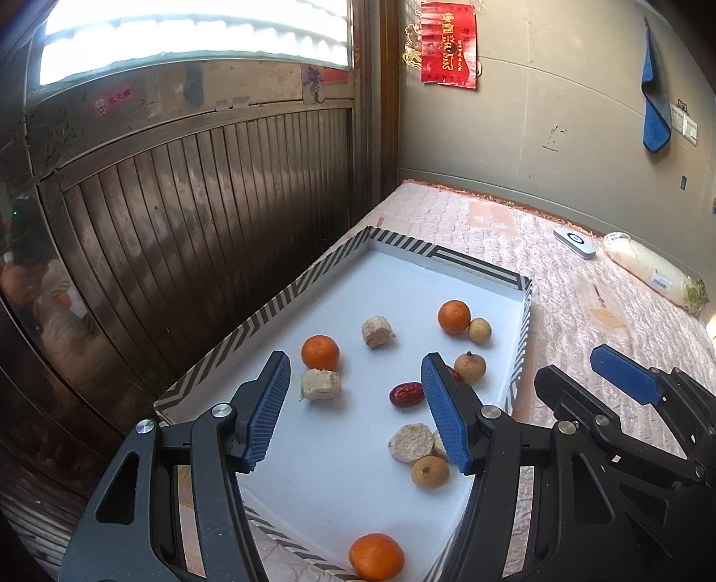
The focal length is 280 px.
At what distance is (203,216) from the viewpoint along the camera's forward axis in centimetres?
30.0

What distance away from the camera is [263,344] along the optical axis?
251mm

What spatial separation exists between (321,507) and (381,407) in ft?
0.301

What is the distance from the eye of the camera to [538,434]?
0.064 metres

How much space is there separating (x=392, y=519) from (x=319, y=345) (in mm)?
146

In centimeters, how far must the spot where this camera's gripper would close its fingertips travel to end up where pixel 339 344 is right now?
12.5

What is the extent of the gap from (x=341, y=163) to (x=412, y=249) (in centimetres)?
36.2

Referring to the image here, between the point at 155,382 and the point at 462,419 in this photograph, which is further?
the point at 155,382

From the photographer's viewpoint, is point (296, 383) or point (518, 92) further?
point (518, 92)

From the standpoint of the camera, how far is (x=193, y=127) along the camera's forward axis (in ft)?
0.750

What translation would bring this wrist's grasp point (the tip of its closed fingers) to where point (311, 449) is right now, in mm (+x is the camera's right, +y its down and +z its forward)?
(-31, 80, 46)

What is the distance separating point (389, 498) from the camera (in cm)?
14.7

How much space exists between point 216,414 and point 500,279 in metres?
0.315

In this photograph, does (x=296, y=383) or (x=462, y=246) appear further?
(x=462, y=246)

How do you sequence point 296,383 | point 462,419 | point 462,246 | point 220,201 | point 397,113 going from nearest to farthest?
point 462,419 < point 296,383 < point 220,201 < point 462,246 < point 397,113

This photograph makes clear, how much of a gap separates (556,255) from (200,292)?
0.567 m

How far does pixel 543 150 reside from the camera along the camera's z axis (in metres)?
0.572

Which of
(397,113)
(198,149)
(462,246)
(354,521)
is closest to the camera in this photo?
(354,521)

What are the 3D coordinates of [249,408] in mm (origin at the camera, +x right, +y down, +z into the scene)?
(-33, 36, 78)

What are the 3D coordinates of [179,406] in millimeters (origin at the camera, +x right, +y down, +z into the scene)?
(-141, 93, 178)

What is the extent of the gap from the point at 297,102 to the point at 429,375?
17.84 inches

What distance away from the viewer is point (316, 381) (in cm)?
19.6

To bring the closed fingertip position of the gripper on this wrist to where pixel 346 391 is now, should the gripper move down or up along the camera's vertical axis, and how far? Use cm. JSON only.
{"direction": "down", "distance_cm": 4.6}

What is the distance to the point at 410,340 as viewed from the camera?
0.257 m

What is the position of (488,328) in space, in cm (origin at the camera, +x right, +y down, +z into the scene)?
(12.8, 3.4, 23.8)

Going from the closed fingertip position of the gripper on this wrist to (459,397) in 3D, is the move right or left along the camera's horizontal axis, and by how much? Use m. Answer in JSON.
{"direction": "right", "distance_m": 0.036}

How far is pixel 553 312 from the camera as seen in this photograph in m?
0.280
